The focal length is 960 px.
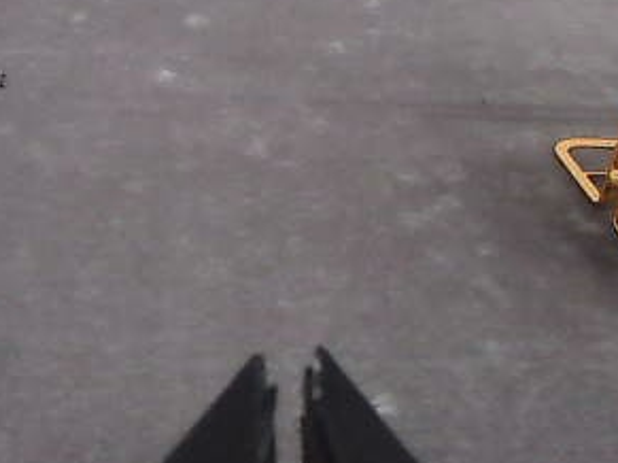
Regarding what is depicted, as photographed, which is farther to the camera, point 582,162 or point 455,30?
point 455,30

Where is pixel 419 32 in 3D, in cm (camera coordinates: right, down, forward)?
(6.4, -11.4, 54.8)

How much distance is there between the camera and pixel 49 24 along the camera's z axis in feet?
1.66

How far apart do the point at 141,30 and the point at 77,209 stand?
0.568ft

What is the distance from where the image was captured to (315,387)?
0.397ft

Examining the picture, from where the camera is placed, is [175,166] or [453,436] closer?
[453,436]

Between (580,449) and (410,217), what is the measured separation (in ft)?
0.40

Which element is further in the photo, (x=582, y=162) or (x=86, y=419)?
(x=582, y=162)

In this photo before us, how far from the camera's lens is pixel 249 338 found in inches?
12.55

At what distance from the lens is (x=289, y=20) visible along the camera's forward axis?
54.4 centimetres

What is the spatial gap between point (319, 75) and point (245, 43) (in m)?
0.05

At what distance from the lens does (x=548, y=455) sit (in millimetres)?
292

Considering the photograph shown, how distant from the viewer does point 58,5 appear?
1.736 feet

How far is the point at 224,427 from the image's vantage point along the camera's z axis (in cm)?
10.6

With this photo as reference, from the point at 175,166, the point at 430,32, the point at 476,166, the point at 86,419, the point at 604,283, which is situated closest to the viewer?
the point at 86,419

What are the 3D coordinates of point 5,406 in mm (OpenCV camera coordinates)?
(-88, 51, 283)

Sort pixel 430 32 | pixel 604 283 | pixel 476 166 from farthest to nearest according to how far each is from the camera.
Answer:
pixel 430 32, pixel 476 166, pixel 604 283

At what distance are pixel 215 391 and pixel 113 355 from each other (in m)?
0.04

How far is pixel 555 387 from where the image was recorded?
0.32 m

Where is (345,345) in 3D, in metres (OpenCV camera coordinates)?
(0.012, 0.037, 0.321)

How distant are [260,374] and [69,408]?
0.594 feet

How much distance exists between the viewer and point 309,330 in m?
0.33

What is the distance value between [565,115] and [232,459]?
41.0 centimetres
